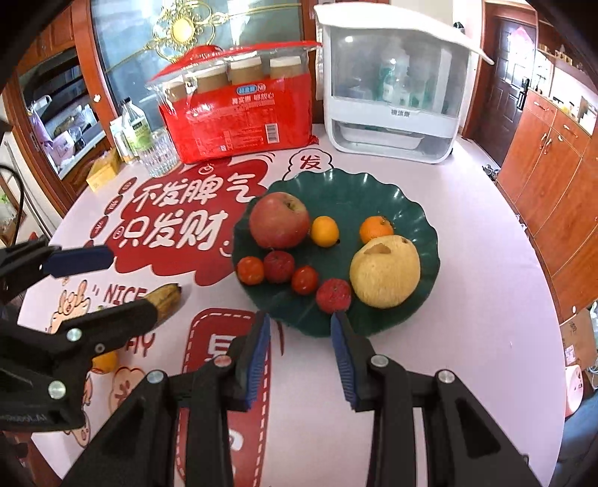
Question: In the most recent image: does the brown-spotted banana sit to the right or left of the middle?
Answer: left

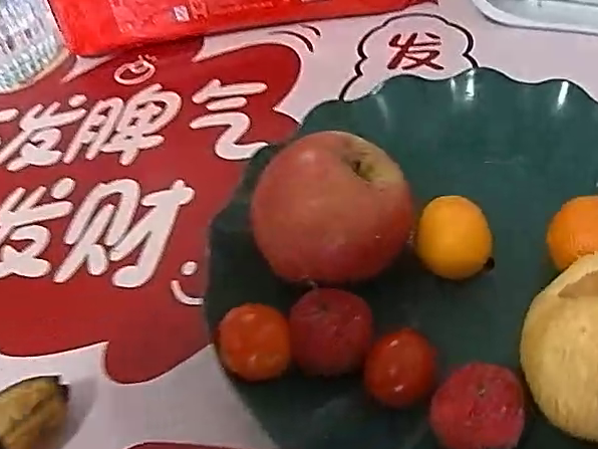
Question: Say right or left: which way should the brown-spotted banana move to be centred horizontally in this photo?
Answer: right

